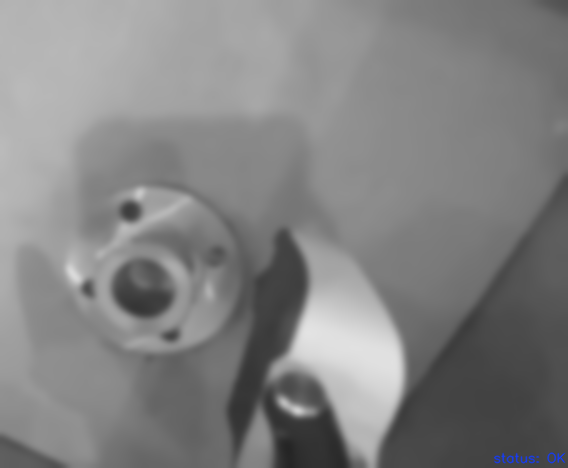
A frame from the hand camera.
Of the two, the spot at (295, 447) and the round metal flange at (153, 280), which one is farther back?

round metal flange at (153, 280)

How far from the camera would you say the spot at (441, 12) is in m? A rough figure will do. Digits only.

0.16

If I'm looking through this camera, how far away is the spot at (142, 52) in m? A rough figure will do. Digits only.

0.16

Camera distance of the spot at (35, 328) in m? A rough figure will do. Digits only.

0.17

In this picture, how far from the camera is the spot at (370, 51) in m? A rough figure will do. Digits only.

0.16

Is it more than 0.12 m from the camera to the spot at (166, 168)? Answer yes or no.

Yes

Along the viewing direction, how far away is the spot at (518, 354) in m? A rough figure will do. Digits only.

0.16

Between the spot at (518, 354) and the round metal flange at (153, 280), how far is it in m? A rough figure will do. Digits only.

0.10

